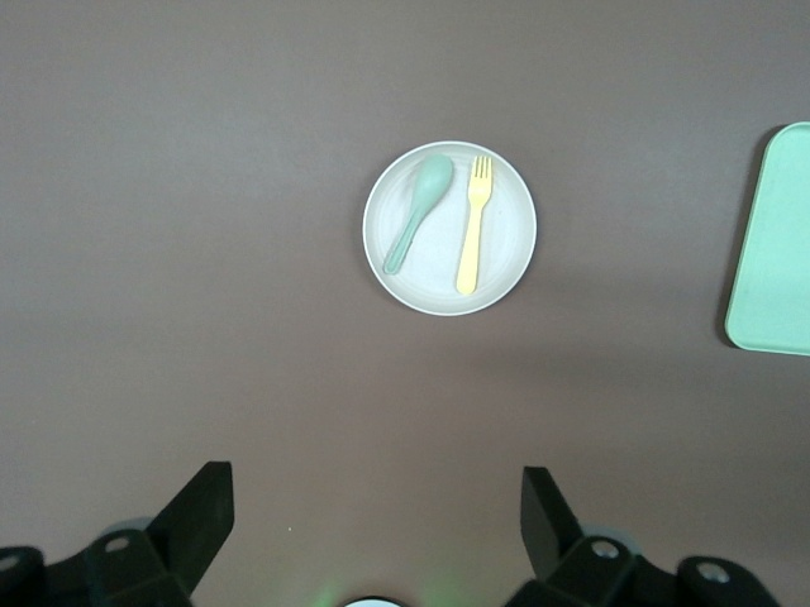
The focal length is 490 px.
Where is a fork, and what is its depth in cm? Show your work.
Pixel: (479, 190)
Edge pixels: (464, 294), (484, 156)
Size in the image = sqrt((484 - 464)^2 + (294 - 156)^2) = 139 px
Actual size ≈ 16.0 cm
Distance = focal length * actual size / size in the image = 490 * 16.0 / 139 = 56.4 cm
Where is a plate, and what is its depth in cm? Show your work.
Pixel: (423, 285)
Edge pixels: (449, 142), (449, 315)
Size in the image = 315 - 142 = 173 px
Actual size ≈ 19.9 cm
Distance = focal length * actual size / size in the image = 490 * 19.9 / 173 = 56.4 cm
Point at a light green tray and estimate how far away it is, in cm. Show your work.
Pixel: (768, 309)
Edge pixels: (767, 147), (767, 350)
Size in the image = 350 - 147 = 203 px
Actual size ≈ 24.0 cm
Distance = focal length * actual size / size in the image = 490 * 24.0 / 203 = 57.9 cm
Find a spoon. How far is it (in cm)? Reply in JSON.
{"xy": [434, 176], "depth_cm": 55.0}
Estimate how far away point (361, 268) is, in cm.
59.9
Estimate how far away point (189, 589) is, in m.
0.121
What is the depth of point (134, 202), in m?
0.589
